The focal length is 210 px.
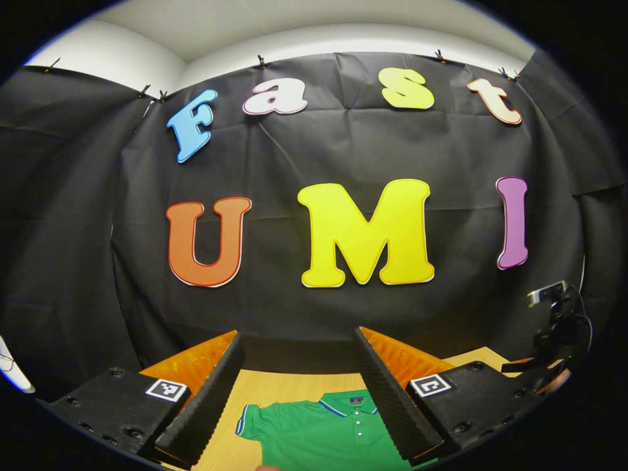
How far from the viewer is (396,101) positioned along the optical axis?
472 mm

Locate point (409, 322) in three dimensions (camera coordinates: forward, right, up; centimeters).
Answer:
(44.8, 24.4, -24.9)

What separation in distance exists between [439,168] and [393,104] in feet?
0.85

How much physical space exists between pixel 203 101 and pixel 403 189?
0.73 meters

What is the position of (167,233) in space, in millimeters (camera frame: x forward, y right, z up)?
(516, -439, 10)

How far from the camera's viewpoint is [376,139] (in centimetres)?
47.8

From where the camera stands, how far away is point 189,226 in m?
0.51

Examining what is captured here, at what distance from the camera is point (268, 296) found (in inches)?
19.26

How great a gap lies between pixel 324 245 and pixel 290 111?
448 mm

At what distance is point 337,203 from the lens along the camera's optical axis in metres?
0.48

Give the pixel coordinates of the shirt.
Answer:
(316, 432)

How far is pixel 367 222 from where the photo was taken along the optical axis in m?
0.47

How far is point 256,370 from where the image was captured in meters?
0.49

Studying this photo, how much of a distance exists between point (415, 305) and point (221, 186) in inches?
24.20

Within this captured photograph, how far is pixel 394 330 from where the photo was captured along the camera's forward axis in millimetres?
450
